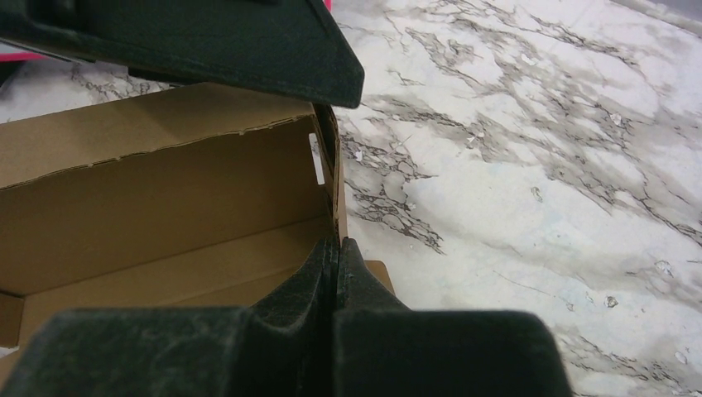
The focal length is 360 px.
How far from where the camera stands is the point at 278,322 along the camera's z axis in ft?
0.221

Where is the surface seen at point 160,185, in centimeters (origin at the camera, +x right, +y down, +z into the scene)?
(-9.6, -0.7, 17.8)

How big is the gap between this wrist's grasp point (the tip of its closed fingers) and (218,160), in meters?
0.072

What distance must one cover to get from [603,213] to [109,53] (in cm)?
27.9

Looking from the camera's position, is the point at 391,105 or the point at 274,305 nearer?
the point at 274,305

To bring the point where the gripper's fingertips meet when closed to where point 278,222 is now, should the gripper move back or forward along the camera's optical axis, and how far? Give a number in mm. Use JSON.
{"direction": "forward", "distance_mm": 80}

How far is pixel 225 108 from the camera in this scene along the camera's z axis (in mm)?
118

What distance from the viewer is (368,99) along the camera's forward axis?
11.58 inches

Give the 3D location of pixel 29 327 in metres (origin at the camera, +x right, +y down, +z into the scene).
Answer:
(-0.196, 0.076, 0.215)

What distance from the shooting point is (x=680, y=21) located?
335 millimetres

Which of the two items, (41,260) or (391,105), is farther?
(391,105)

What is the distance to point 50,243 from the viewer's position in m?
0.191

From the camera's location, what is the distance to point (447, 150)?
0.879 feet

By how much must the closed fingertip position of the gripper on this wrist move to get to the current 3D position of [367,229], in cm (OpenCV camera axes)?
(1.4, 0.0, 9.0)

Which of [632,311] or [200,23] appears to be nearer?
[200,23]

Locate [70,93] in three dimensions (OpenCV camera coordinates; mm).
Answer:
(-242, -92, 305)

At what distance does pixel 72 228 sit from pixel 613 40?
43.9 cm

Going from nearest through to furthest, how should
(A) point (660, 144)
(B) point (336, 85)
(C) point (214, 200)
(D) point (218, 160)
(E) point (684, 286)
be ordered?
(B) point (336, 85) < (D) point (218, 160) < (C) point (214, 200) < (E) point (684, 286) < (A) point (660, 144)

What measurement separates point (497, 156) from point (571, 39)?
161 millimetres

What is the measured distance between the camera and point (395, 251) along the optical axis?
231 millimetres

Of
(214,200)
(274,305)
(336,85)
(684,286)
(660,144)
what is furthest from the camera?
(660,144)

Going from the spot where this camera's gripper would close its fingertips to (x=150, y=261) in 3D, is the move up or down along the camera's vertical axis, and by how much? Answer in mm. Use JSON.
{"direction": "down", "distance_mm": 21}

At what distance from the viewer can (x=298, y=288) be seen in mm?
91

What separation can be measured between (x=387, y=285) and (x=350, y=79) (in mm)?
139

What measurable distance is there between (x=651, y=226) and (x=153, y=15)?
0.295m

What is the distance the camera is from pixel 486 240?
0.233m

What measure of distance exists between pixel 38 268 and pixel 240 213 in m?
0.119
